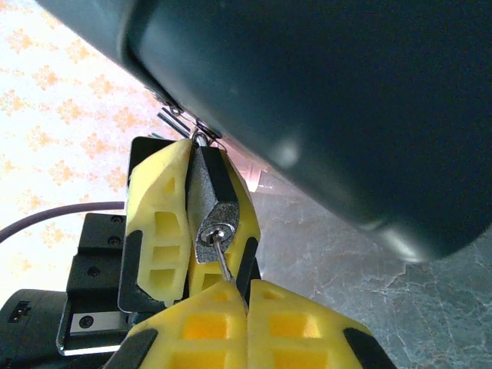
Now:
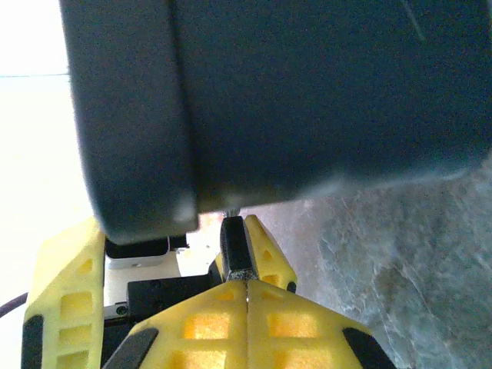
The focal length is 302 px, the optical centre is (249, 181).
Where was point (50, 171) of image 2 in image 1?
[83, 103]
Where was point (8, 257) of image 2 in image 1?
[29, 178]
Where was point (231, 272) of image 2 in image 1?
moved
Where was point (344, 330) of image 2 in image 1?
on the gripper
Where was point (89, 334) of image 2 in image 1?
out of view
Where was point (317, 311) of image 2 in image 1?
on the gripper
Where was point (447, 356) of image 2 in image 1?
out of view
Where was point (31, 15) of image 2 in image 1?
out of view
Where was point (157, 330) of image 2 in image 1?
on the gripper
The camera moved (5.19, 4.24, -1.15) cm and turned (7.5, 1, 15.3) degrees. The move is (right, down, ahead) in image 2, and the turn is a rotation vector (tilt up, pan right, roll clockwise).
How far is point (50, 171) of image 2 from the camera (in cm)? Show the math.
Match in image 1: (83, 103)
Lens distortion: small
Corrected for the turn = (83, 103) rotated by (-7.5, -1, -15.3) degrees = (69, 190)
Shift in x = 69 - 50 = 19 px
Pixels from centre = 69 - 249 = -180 px
Depth = (focal length * move right - pixels from centre * move ahead) / shift = (302 * 5.19 - (-180) * (-1.15)) / 19 = (1567.38 - 207) / 19 = 1360.38 / 19 = 71.6 cm
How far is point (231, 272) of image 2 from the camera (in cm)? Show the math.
Match in image 1: it moved, so can't triangulate
Depth by eye ≈ 10.6 cm
